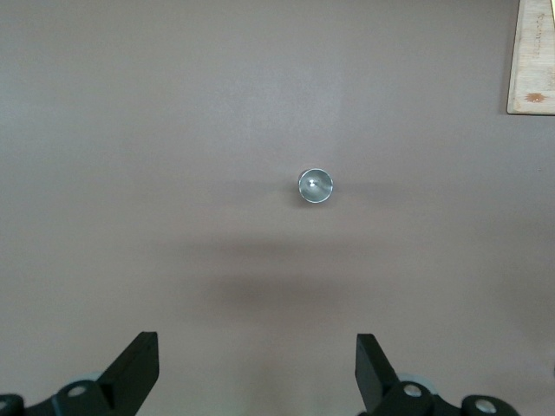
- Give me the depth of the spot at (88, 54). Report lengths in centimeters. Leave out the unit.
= 54.9
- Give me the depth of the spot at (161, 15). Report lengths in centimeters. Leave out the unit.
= 53.9
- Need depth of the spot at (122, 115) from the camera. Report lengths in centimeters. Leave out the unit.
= 56.4
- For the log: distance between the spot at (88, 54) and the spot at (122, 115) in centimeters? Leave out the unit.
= 11.1
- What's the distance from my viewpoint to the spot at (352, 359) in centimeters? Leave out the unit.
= 63.6
